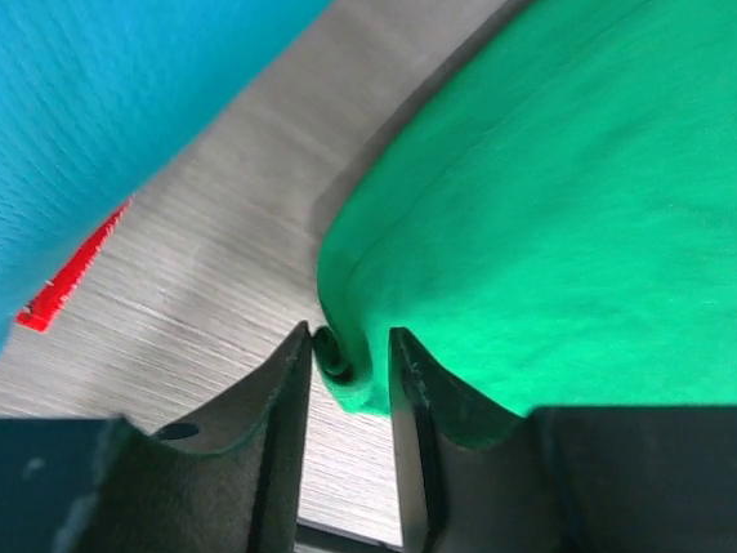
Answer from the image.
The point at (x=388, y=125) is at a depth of 11.6 centimeters.
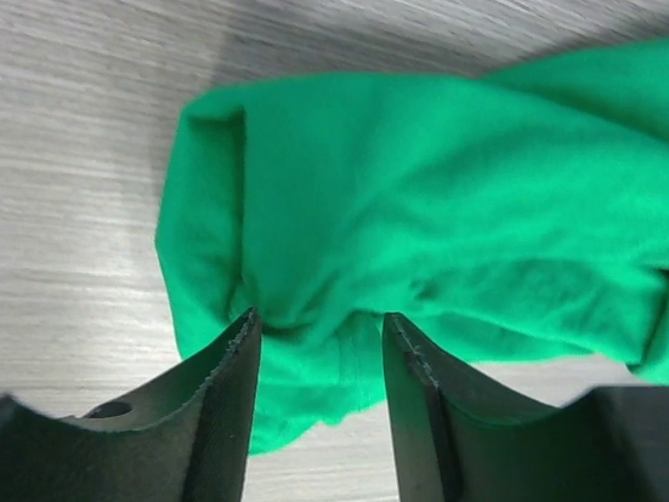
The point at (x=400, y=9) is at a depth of 16.6 centimeters.
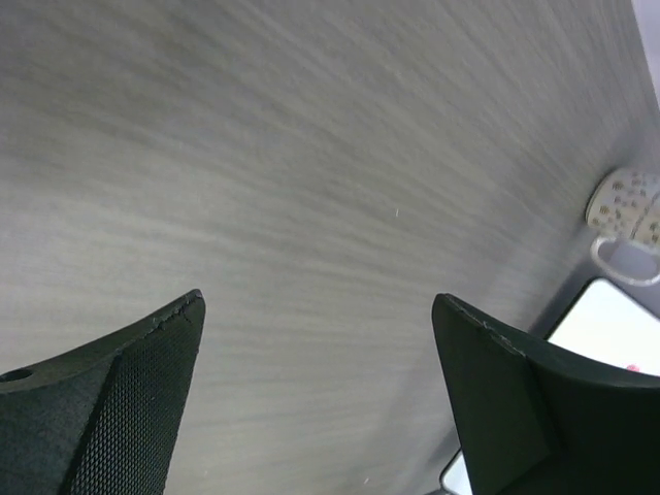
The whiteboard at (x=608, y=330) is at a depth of 61.9 centimeters.
